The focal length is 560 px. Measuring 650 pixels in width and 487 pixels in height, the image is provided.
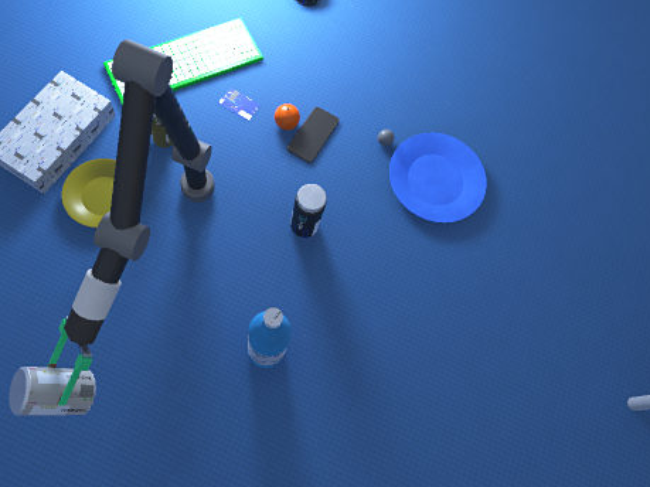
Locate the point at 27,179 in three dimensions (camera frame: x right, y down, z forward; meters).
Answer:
(-0.627, -0.136, 1.160)

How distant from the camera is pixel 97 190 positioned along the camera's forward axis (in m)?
1.21

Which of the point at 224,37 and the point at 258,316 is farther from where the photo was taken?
the point at 224,37

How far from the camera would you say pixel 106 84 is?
4.306 ft

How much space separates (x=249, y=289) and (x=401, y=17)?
84.4 centimetres

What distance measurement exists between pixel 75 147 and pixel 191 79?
12.40 inches

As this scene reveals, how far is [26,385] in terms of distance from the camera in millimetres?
819

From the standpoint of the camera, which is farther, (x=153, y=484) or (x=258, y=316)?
(x=153, y=484)

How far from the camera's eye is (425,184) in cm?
133.0

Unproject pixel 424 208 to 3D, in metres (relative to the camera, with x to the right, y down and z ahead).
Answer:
(0.227, -0.079, 1.299)

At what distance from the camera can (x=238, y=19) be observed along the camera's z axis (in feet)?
4.63

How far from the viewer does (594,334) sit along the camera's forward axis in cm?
125.9

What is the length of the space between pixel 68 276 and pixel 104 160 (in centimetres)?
26.8

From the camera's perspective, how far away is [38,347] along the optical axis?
108.6cm

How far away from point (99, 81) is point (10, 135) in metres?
0.25

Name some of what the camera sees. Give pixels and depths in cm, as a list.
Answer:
- bottle (268, 337): 92.7 cm
- card (240, 104): 134.2 cm
- jar (308, 210): 110.8 cm
- can (48, 391): 83.8 cm

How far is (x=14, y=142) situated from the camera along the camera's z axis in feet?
3.83
